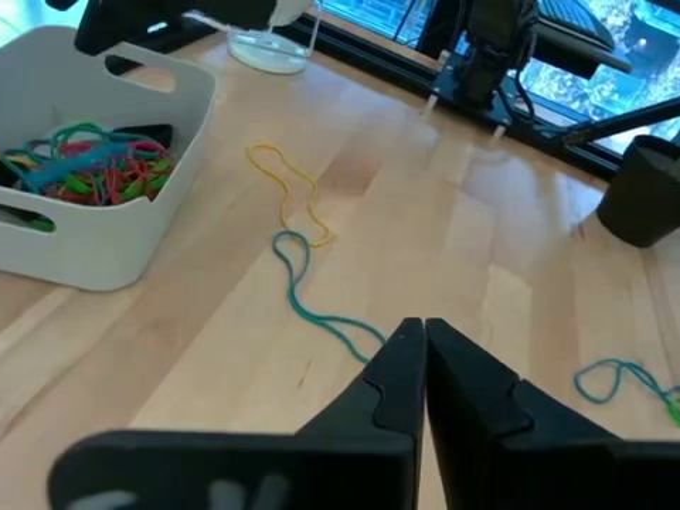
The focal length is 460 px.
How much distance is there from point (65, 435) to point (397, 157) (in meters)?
0.415

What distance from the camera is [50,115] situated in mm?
401

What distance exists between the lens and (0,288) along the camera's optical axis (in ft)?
0.962

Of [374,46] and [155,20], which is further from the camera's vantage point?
[374,46]

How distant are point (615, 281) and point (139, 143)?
0.487 metres

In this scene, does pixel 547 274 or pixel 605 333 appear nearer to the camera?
pixel 605 333

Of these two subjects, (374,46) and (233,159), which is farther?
(374,46)

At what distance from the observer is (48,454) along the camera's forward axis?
0.236 m

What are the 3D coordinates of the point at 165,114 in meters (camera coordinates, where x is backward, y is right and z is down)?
(-0.413, -0.153, -0.124)

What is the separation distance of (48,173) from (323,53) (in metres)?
0.474

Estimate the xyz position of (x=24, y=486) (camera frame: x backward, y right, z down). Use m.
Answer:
(-0.224, -0.149, 0.110)

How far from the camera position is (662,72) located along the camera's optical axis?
3.030m

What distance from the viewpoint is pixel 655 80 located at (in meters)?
3.069

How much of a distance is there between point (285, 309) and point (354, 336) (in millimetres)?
55

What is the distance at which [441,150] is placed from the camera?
58.0 centimetres

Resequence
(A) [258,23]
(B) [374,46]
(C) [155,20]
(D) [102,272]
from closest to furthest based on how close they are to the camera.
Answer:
(A) [258,23]
(C) [155,20]
(D) [102,272]
(B) [374,46]

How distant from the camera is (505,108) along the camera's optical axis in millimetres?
676

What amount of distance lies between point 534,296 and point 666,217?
22.5 cm

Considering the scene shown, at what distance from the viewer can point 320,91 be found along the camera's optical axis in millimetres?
601

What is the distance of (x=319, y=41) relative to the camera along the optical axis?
687mm

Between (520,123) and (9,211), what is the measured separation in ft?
2.021

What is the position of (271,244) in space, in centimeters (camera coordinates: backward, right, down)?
(-38.3, -5.6, -0.9)

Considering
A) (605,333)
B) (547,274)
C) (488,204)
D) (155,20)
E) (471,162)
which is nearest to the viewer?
(155,20)
